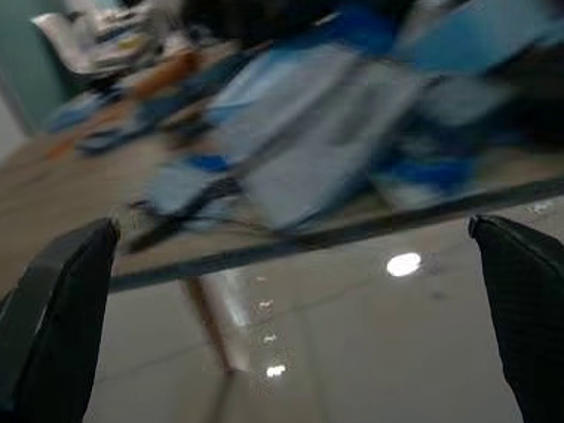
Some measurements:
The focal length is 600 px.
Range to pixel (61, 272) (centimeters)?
8 centimeters.
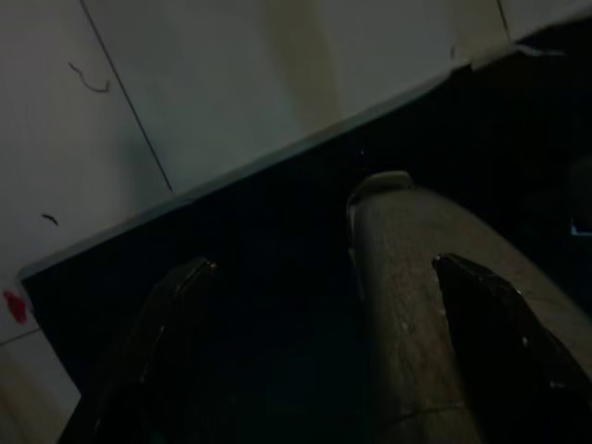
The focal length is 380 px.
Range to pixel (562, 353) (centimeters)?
7 centimeters.
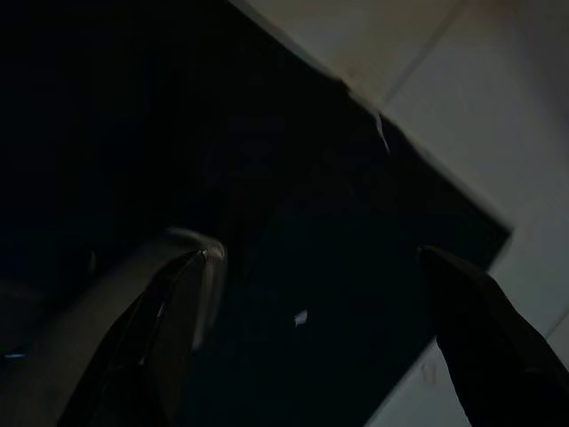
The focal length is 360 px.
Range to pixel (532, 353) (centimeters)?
7 centimeters.
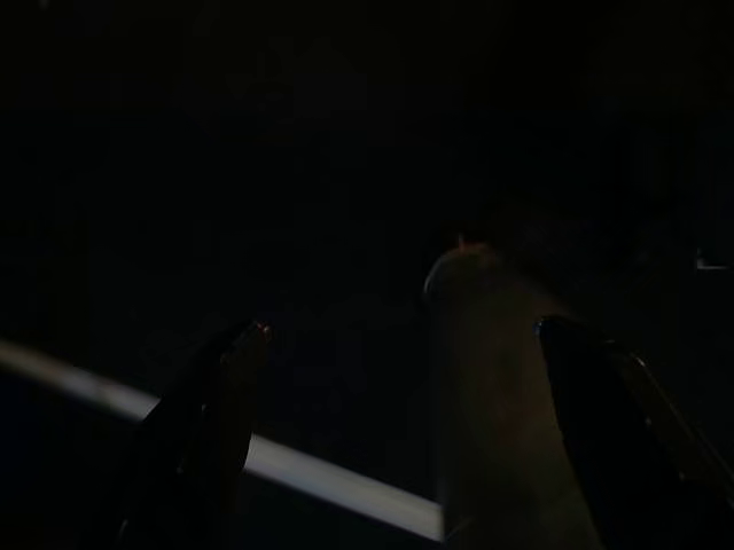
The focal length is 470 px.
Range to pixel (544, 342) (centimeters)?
11 centimeters.
